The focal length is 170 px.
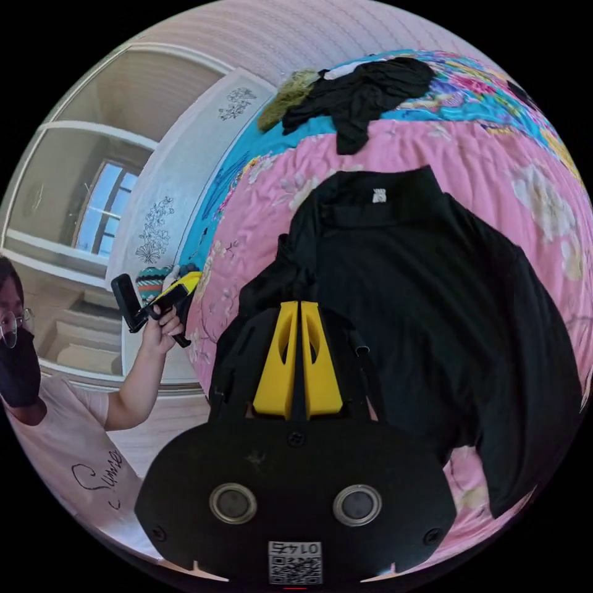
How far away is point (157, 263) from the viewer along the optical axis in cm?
80.4

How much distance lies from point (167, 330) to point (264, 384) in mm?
350

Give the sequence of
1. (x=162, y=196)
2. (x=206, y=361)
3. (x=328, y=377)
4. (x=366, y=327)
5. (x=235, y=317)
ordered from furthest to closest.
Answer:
(x=162, y=196) → (x=206, y=361) → (x=235, y=317) → (x=366, y=327) → (x=328, y=377)

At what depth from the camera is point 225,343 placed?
1.039ft

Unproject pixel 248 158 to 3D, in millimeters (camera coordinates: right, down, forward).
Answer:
(-213, -623, 581)

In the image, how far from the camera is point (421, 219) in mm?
139

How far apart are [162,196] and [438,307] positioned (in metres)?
1.20

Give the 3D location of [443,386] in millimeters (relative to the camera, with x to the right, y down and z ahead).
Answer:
(130, 75, 110)

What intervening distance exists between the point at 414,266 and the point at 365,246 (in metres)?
0.06

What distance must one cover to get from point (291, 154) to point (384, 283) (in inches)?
15.05

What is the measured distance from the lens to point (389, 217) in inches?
6.43

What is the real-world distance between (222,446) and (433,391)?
6.59 inches

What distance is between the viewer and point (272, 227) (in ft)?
1.02

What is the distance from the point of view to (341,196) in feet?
0.65

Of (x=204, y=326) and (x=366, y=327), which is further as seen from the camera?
(x=204, y=326)

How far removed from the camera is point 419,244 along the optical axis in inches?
5.58

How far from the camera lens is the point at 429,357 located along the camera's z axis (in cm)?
12.4

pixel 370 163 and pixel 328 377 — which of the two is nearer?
pixel 328 377

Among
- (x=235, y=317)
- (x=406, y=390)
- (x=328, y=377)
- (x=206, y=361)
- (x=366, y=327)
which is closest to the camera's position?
(x=328, y=377)

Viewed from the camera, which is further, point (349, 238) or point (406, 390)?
point (349, 238)

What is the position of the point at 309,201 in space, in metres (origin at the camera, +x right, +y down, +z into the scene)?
(0.017, -0.144, 0.223)

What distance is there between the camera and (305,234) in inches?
8.57

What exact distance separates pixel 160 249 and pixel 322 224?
1013 mm
